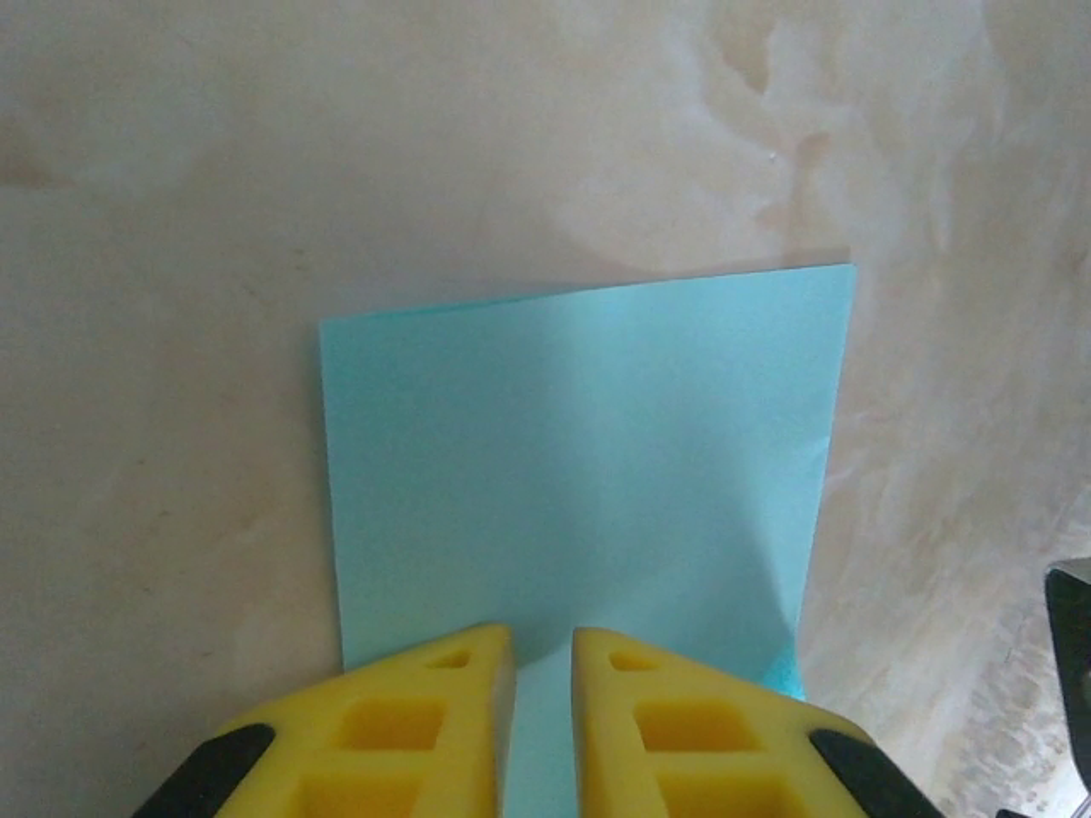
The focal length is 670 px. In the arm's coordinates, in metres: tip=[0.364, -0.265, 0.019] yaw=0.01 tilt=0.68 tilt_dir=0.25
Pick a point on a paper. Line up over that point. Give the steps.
Paper: at (554, 464)
Going straight down, the gripper lands at: (526, 648)
Offset right in the image ~ 0.004 m
Offset up in the image ~ 0.027 m
Image right, in the arm's axes = (cos(yaw), sin(yaw)) = (cos(0.01), sin(0.01)) = (1.000, 0.010)
Image up, in the arm's axes = (-sin(yaw), cos(yaw)) = (-0.010, 1.000)
Move = offset right * image right + offset up * image up = 0.004 * (1.000, 0.010) + 0.027 * (-0.010, 1.000) = (0.004, 0.027) m
Target = tip + move = (0.364, -0.265) + (0.004, 0.027) = (0.368, -0.238) m
Length of the move = sqrt(0.004**2 + 0.027**2) = 0.027 m
Already lined up (within 0.02 m)? 0.027 >= 0.02, so no
